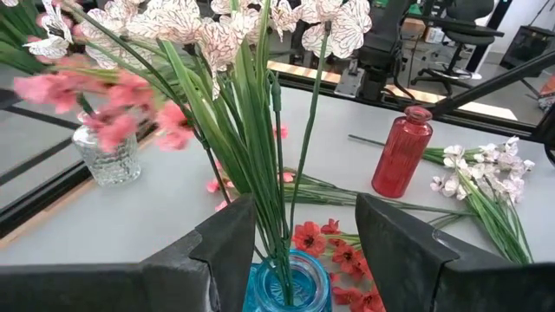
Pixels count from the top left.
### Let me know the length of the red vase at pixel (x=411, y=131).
0.136 m.

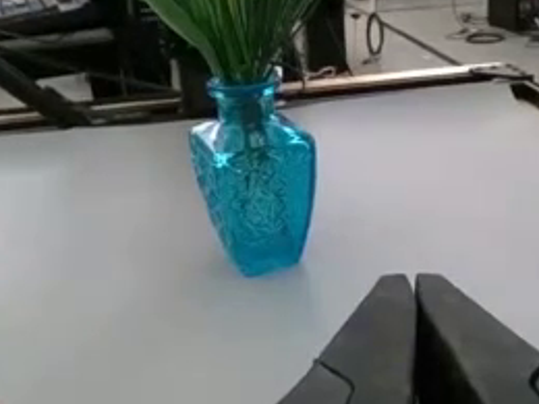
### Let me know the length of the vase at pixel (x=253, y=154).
0.127 m.

